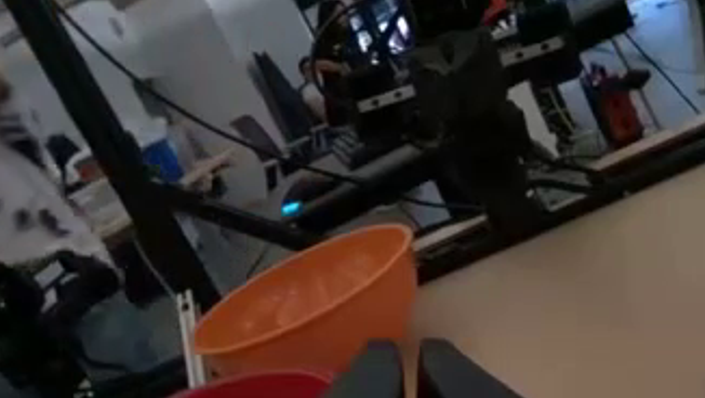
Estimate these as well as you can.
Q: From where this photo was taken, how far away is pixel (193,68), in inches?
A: Close to 168.5 inches.
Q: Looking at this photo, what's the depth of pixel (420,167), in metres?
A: Approximately 1.131 metres.
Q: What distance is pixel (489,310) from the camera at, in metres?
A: Pixel (489,310) sits about 0.613 metres away.
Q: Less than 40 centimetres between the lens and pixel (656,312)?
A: No.
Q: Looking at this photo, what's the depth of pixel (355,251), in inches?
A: That's 26.1 inches.
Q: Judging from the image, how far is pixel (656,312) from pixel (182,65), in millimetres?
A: 4076 millimetres or so.
